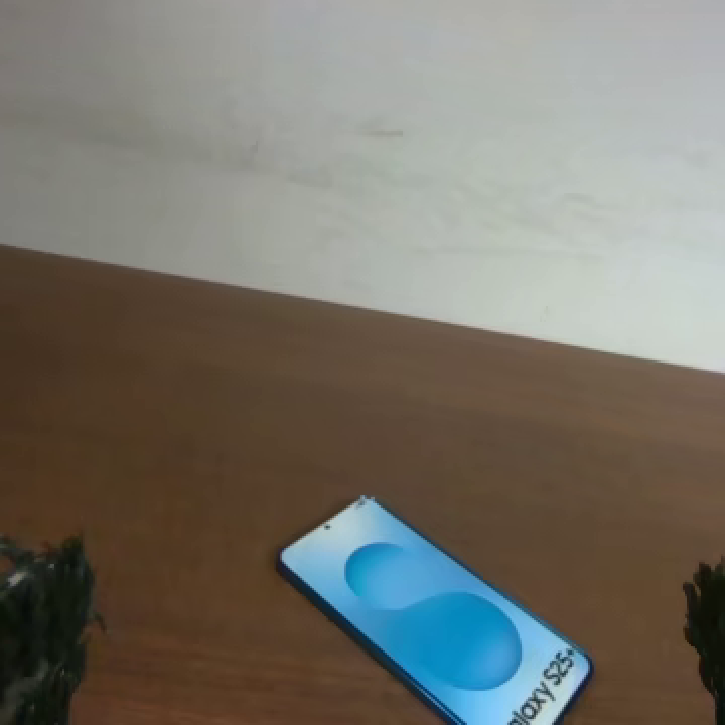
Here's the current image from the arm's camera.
how far away is the phone at pixel x=486, y=663 from the camera in this shot
A. 31.3 cm
B. 21.6 cm

A

Would the gripper have to move left or right to meet the phone at pixel x=486, y=663?
A. right
B. left

A

